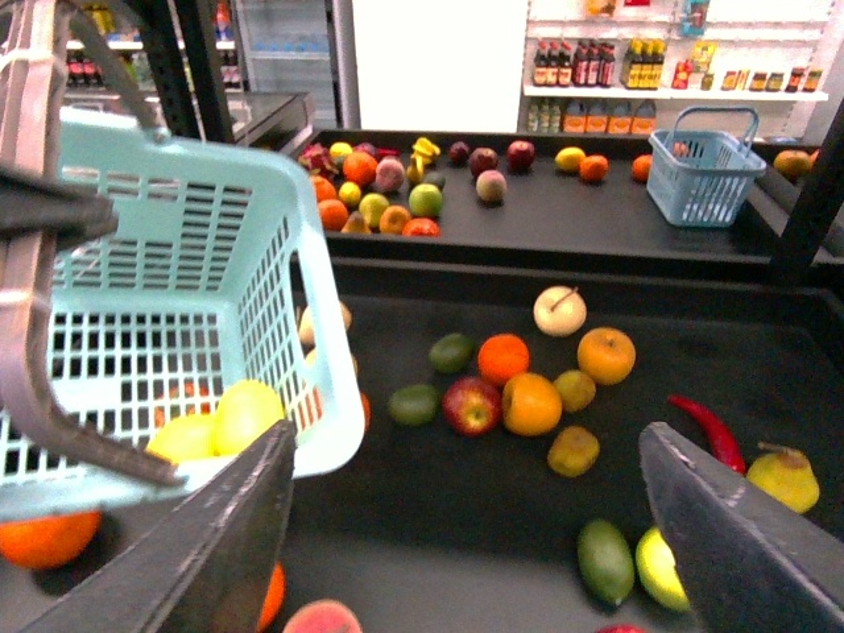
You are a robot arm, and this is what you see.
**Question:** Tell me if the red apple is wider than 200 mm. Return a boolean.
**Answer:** False

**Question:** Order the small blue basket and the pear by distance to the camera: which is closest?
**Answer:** The pear

